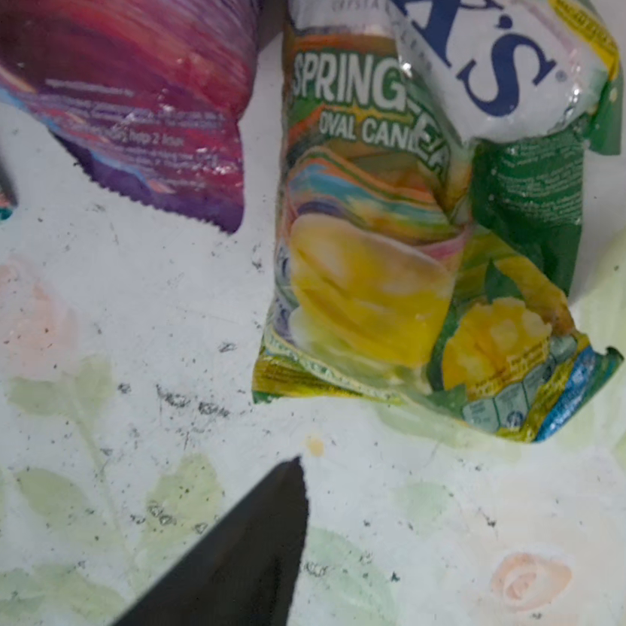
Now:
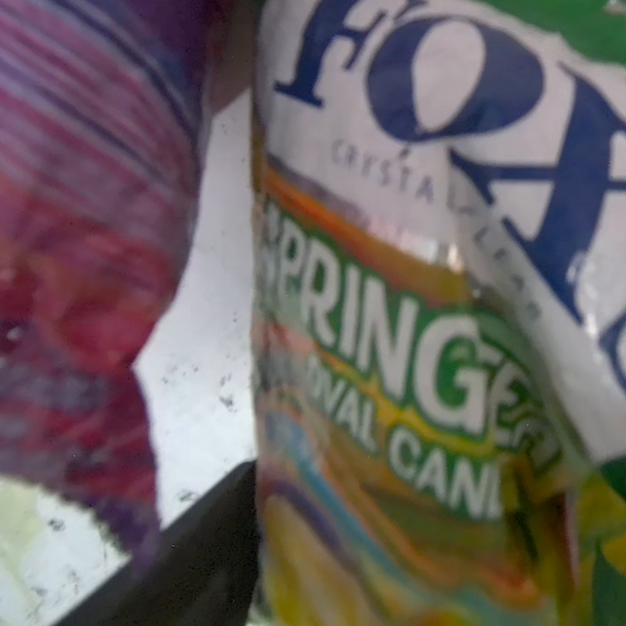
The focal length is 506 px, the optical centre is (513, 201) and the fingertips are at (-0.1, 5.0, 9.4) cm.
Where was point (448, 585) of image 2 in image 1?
[392, 195]
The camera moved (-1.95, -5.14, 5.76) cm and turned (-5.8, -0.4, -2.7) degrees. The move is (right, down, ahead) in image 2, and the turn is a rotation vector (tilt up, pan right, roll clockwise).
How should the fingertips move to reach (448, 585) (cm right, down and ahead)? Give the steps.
Match in image 1: (392, 195)
Lens distortion: small
Corrected for the turn = (392, 195) rotated by (5.8, 0.4, 2.7) degrees = (397, 138)
Parallax in y = 138 - 585 = -447 px
Pixels from centre = 138 - 201 = -63 px
Depth = (focal length × move down - pixels from centre × move ahead) / parallax = (506 × (-5.14) - (-63) × 5.76) / (-447) = (-2600.84 - (-362.88)) / (-447) = -2237.96 / (-447) = 5.0 cm
Right of the camera ≈ -0.6 cm
Down from the camera ≈ 3.6 cm
Offset = (right, down, depth) - fingertips = (-0.6, 3.6, 5.0) - (-0.1, 5.0, 9.4) = (-0.5, -1.4, -4.4) cm
If I closed now, would that point be between the fingertips? no
